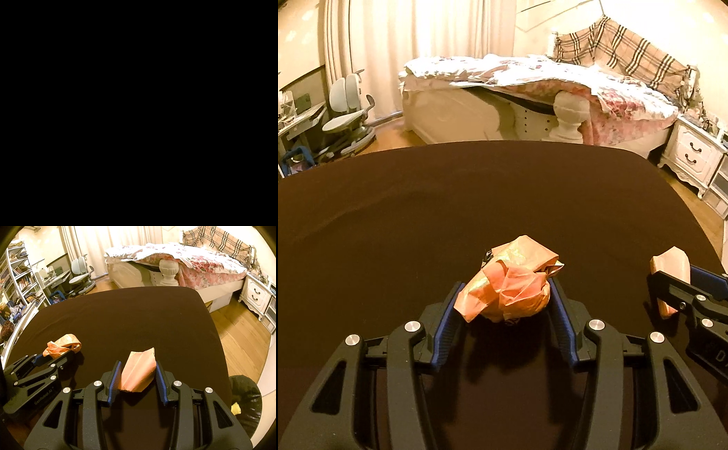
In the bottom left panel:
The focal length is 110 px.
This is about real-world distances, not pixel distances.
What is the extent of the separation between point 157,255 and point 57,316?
0.47 m

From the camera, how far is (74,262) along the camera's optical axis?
151.6 cm

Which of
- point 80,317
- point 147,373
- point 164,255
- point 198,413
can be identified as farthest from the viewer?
point 164,255

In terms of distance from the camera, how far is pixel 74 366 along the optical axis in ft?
0.49

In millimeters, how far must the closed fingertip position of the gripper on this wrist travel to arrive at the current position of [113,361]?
40

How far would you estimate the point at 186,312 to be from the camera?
18.6 cm

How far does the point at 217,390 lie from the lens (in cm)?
9.3

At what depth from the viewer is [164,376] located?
8.6 cm

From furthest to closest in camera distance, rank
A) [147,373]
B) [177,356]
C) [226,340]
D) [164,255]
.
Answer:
1. [226,340]
2. [164,255]
3. [177,356]
4. [147,373]

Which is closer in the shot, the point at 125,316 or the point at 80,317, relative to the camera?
the point at 125,316

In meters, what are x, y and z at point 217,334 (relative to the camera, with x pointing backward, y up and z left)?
(-0.144, 0.005, -0.134)

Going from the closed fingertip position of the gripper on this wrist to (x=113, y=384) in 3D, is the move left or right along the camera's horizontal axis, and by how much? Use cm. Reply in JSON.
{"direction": "left", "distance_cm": 2.1}

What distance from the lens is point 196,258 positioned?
425 mm

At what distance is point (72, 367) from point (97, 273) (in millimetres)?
2741

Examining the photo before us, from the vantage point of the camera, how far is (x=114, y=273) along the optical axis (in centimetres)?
149.5

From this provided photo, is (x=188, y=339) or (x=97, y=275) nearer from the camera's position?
(x=188, y=339)

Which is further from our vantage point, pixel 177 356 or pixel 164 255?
pixel 164 255

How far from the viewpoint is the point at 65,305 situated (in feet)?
1.02

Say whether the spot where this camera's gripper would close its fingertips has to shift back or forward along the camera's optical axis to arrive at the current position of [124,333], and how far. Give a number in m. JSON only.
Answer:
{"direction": "forward", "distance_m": 0.047}

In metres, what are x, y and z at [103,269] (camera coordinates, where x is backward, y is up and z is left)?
(-2.164, 1.681, 0.876)

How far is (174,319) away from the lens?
17.9cm

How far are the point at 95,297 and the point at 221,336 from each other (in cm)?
106.2

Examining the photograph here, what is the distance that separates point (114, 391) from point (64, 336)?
0.410 ft

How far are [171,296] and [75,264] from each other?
7.882ft

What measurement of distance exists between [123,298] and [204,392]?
0.25 meters

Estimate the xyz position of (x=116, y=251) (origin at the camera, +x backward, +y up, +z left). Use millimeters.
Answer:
(-1113, 1210, 313)

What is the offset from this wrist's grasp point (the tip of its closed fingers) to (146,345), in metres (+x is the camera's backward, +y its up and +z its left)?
(-0.026, 0.025, -0.011)
